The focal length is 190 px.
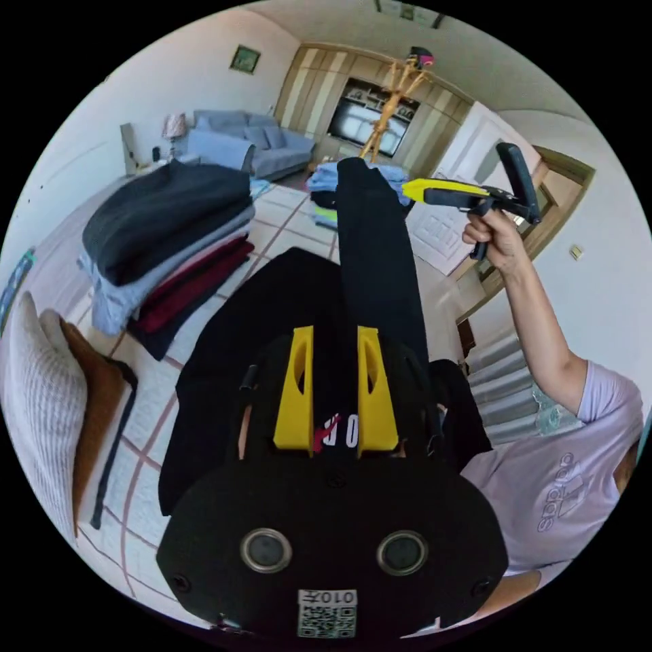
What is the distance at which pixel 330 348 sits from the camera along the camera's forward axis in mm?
470
